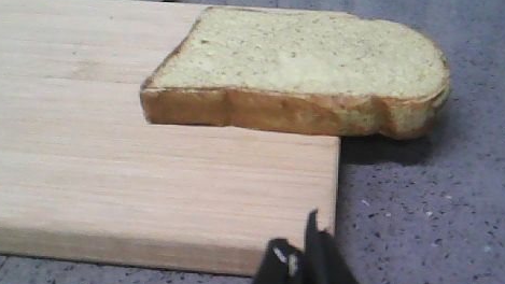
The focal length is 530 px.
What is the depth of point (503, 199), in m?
0.233
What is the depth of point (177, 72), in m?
0.259
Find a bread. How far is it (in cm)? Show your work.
Location: (295, 69)
Opposite edges: (164, 61), (450, 82)
Span in the image = sqrt((450 - 164)^2 + (82 - 61)^2) = 287 px
Real span ≈ 14.2 cm
Distance = focal length * real span / span in the image = 530 * 14.2 / 287 = 26.2 cm
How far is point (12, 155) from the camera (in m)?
0.225
